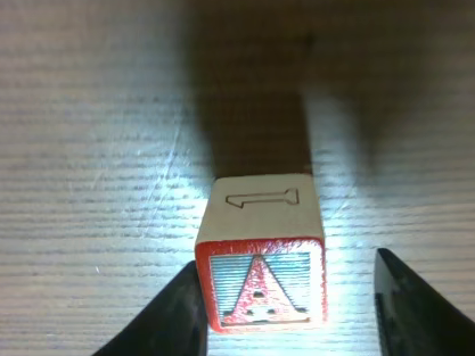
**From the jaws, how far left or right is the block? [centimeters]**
Left 0.4 cm.

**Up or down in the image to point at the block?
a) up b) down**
a

